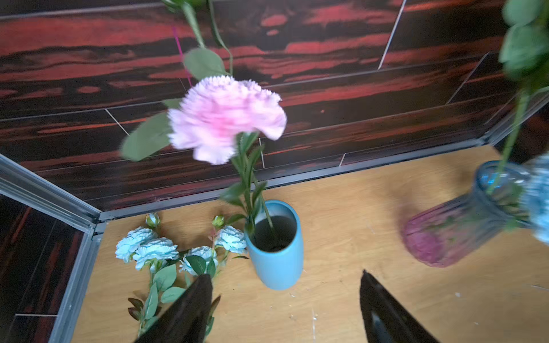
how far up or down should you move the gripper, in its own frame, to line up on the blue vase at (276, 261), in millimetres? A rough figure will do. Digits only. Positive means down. 120
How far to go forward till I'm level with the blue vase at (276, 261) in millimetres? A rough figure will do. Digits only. 113
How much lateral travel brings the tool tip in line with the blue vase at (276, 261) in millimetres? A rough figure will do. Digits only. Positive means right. -6
